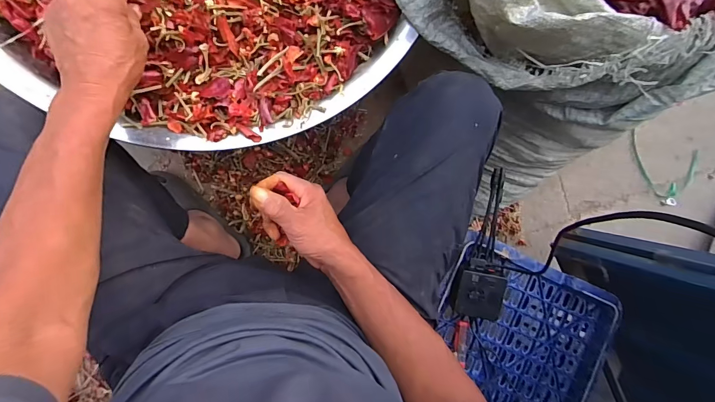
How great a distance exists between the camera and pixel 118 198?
1.483 feet

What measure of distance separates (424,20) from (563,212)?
0.763 meters

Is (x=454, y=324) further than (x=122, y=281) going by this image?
Yes

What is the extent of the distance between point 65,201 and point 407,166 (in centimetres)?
33.6

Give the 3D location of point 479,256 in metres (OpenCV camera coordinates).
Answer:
(0.208, 0.096, 0.638)

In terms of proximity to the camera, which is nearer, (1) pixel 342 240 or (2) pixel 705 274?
(1) pixel 342 240

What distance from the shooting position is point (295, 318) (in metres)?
0.375

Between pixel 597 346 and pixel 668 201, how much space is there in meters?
0.609

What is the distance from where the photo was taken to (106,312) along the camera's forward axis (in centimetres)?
41.3

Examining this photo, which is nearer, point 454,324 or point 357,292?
point 357,292

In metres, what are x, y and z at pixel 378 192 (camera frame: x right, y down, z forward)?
(0.025, -0.010, 0.452)

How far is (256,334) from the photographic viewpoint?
0.347 m

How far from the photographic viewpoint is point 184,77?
1.419 feet

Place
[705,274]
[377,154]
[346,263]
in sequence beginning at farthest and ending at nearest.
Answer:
[705,274] → [377,154] → [346,263]

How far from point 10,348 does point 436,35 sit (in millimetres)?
517

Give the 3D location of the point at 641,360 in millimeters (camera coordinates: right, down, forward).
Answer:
(640, 359, 847)

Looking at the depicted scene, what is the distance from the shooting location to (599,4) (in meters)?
0.406

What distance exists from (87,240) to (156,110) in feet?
0.635

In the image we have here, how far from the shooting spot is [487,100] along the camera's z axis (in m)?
0.428

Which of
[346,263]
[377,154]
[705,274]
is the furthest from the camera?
[705,274]

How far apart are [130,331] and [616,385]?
104.1 cm

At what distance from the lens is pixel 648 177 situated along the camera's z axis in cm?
104.6

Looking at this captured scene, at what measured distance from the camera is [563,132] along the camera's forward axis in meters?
0.677
